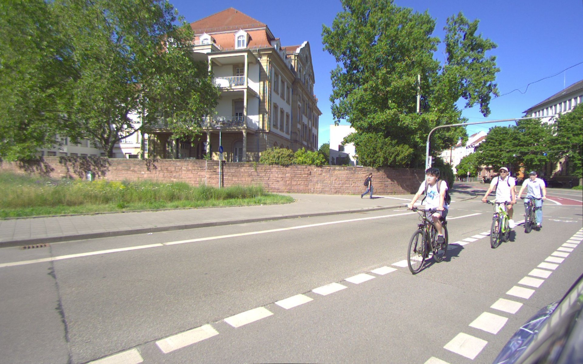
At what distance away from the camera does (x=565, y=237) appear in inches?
320

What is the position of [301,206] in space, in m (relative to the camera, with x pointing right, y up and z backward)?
(0.67, -1.28, -14.18)

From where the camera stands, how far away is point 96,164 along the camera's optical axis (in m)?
25.8

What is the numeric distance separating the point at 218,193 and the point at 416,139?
17.9 meters

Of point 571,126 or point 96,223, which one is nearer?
point 96,223

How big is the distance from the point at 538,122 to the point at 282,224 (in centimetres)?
8101

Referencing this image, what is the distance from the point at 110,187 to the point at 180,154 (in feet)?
78.3

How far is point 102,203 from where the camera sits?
11.6 metres

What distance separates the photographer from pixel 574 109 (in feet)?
175

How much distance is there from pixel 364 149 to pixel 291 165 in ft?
22.6

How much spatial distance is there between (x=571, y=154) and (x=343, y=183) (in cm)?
5468

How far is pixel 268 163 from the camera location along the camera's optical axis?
23278 millimetres

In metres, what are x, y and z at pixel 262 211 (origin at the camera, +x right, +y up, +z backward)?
(-1.01, -1.28, -12.02)

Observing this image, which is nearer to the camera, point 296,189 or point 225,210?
point 225,210

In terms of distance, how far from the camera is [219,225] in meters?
9.53

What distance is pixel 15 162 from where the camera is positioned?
2929cm

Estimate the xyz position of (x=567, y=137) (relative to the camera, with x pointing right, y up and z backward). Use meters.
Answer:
(46.76, 6.62, -50.45)

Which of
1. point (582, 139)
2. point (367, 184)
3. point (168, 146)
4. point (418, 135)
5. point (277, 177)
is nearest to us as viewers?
point (367, 184)

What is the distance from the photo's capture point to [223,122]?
33.7 meters

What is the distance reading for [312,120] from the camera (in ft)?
211

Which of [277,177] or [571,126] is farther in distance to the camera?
[571,126]

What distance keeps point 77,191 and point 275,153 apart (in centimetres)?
1415

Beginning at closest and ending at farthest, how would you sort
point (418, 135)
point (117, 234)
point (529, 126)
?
1. point (117, 234)
2. point (418, 135)
3. point (529, 126)
